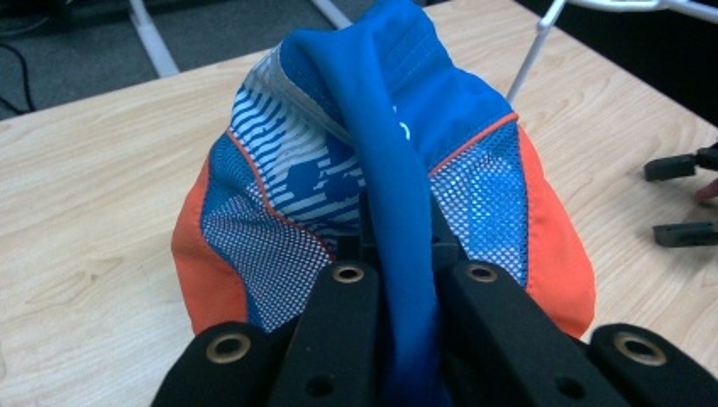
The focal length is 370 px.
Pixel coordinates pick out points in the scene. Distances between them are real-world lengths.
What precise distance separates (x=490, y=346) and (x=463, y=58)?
19.30 inches

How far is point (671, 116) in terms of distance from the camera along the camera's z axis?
46.3 centimetres

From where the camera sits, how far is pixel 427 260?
0.077m

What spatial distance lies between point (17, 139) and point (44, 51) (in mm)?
1338

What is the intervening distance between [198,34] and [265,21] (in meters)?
0.279

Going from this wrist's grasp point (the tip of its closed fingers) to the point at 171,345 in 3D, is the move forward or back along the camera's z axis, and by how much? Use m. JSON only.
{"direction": "forward", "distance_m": 0.130}

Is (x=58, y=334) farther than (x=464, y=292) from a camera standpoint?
Yes

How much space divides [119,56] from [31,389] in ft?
4.718

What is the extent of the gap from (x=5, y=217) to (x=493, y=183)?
35.4cm

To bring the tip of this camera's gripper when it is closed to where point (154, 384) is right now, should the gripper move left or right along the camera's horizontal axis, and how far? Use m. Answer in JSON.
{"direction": "left", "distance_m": 0.138}

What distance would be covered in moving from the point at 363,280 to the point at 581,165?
15.79 inches

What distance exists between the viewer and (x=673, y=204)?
0.374 metres

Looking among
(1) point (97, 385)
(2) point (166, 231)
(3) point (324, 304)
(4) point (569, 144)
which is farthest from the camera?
(4) point (569, 144)

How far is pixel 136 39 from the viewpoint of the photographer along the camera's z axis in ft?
4.545

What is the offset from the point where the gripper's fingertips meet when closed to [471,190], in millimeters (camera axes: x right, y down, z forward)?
(27, -12, 7)

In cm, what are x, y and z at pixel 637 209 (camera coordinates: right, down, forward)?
(27.8, 0.6, 36.4)

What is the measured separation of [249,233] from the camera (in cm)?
12.2

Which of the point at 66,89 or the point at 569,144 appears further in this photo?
the point at 66,89

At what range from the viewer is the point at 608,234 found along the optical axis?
1.118 feet

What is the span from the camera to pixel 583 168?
38.8 centimetres

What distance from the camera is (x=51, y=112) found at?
13.62 inches

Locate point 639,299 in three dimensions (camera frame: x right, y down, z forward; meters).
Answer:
(0.235, 0.080, 0.306)

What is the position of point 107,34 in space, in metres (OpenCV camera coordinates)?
(-0.954, -0.641, 1.382)

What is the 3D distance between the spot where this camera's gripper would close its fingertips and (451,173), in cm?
2.9

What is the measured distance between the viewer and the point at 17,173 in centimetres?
30.4

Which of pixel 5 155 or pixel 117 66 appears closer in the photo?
pixel 5 155

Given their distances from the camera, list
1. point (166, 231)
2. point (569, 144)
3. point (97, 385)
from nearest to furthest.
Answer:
1. point (97, 385)
2. point (166, 231)
3. point (569, 144)
